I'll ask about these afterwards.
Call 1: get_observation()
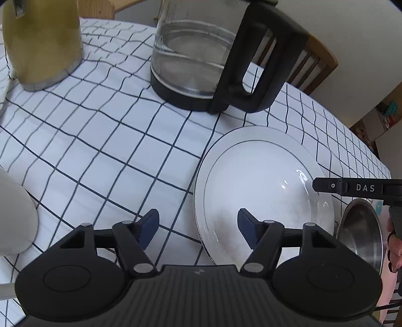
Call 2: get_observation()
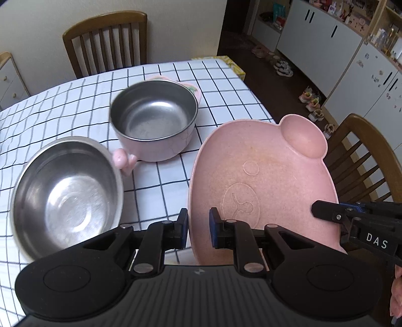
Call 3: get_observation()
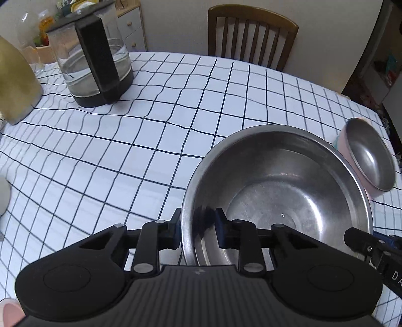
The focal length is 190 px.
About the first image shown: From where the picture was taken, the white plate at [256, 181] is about 21.9 cm away.
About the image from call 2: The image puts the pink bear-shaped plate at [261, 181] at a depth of 19.1 cm.
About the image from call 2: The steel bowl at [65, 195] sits 23.3 cm from the camera.
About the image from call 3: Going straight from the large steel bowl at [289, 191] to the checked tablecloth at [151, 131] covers 20.7 cm.
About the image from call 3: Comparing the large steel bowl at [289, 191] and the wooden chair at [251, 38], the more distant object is the wooden chair.
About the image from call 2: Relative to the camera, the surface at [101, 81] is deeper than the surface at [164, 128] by 8.3 cm.
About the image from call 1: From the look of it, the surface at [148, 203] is 19.3 cm from the camera.
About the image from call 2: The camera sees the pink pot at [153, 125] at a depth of 28.3 cm.
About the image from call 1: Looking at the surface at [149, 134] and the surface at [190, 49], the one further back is the surface at [149, 134].
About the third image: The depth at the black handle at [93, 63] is 19.0 cm.
